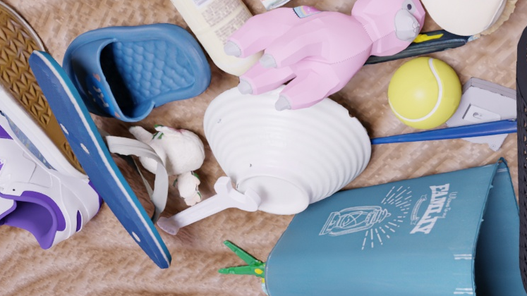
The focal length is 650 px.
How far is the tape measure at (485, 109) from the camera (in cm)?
61.0
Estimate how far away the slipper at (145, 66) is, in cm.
66.1
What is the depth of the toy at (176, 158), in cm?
73.7
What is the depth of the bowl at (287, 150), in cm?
65.3
